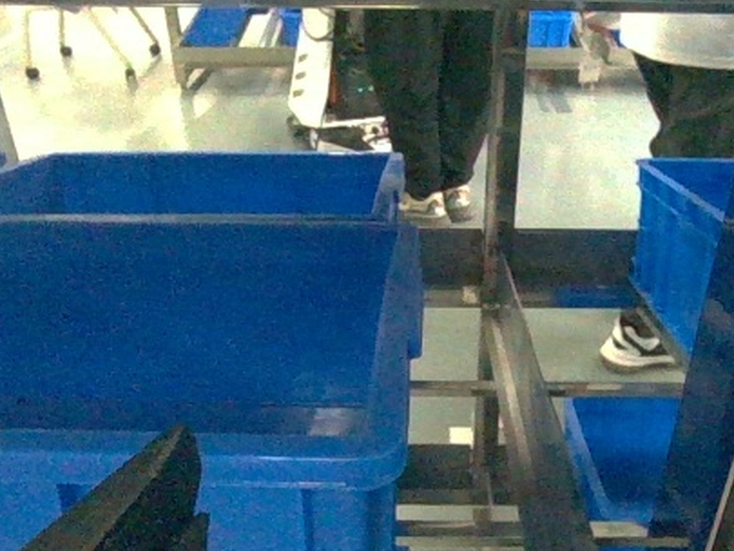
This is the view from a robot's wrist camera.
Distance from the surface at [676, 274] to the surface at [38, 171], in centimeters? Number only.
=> 75.8
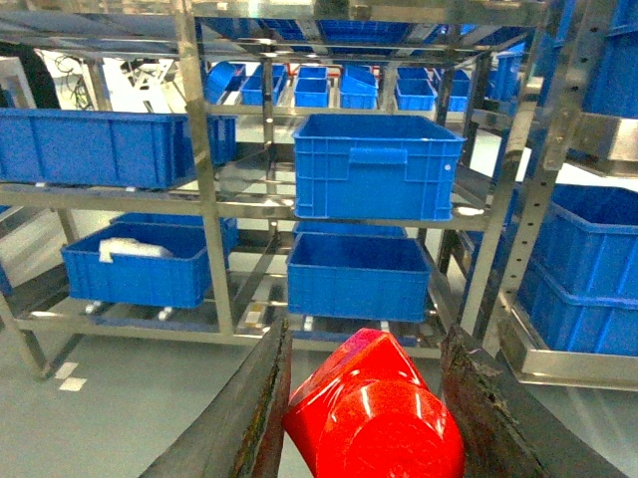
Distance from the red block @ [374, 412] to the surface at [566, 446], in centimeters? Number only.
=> 3.1
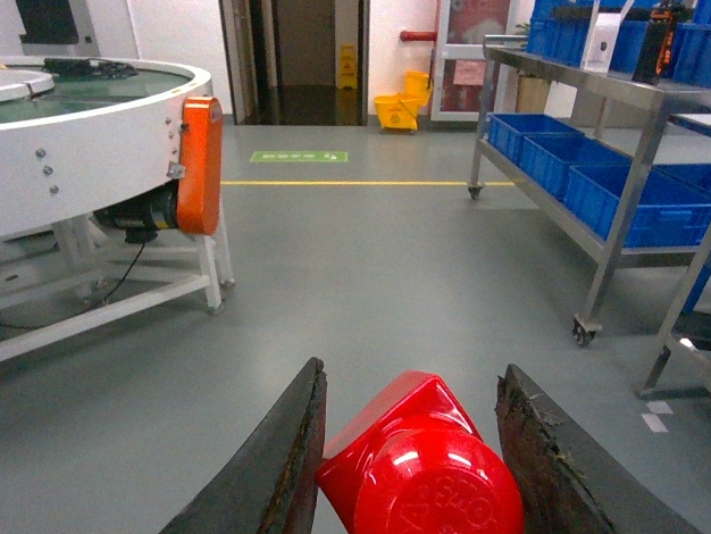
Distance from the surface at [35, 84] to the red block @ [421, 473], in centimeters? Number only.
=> 202.8
